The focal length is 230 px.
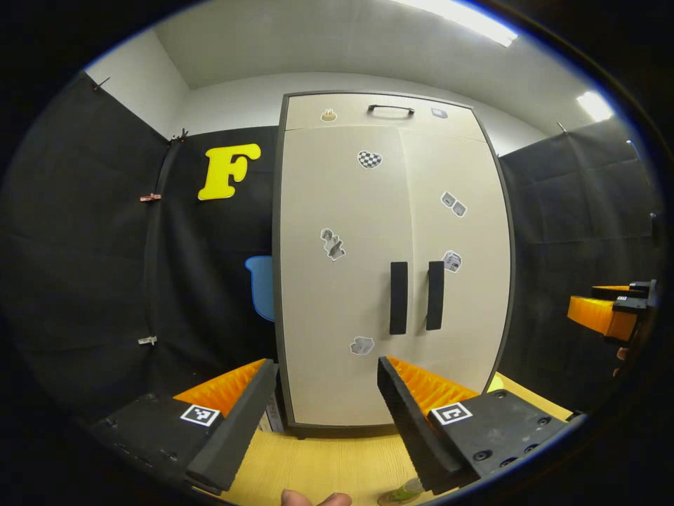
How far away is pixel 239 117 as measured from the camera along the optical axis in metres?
0.932

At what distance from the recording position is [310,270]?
1.394 ft

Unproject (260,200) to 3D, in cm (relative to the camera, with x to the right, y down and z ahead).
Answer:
(-33.0, -25.9, 90.6)

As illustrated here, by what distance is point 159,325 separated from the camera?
2.288 feet

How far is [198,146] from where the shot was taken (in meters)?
0.861

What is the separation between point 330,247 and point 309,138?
291 millimetres

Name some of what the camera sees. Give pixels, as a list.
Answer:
- bench [326,464]

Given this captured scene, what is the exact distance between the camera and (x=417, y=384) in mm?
97

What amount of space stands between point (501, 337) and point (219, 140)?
141.7cm

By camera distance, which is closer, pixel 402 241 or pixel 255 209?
pixel 402 241

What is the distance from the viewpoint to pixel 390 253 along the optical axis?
0.420m

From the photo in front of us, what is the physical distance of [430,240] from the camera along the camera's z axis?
419 mm

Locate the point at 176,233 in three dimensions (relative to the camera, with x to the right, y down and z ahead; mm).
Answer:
(-692, -99, 790)

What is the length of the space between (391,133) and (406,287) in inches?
15.28

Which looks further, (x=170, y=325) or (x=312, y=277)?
(x=170, y=325)

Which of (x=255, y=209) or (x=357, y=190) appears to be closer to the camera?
(x=357, y=190)

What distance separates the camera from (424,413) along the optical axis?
2.69 inches

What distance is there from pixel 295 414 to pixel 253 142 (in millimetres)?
1235
